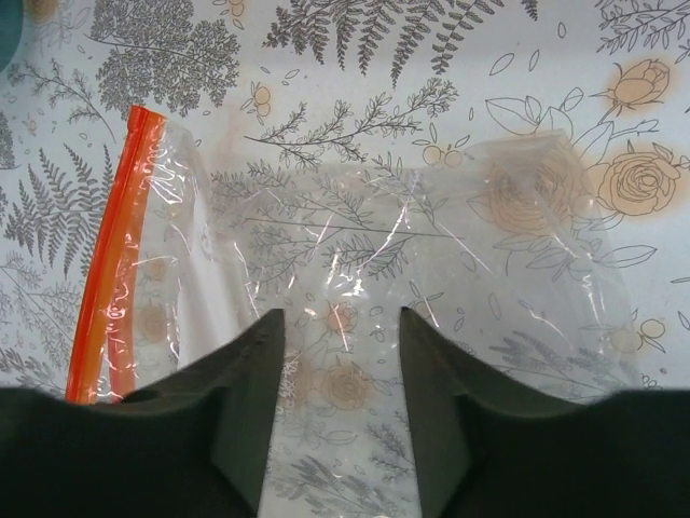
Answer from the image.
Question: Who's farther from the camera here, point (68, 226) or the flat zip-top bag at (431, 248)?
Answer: point (68, 226)

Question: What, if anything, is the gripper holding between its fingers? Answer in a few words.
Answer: Nothing, the fingers are open.

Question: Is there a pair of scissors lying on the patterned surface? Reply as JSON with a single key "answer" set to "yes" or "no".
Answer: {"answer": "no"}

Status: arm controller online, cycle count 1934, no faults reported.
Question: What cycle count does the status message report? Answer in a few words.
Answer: 1934 cycles

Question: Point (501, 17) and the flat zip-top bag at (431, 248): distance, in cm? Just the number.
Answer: 10.8

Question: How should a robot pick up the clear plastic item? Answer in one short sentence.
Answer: Pinch it gently by its stiffer orange edge, since the thin film can slip or crumple.

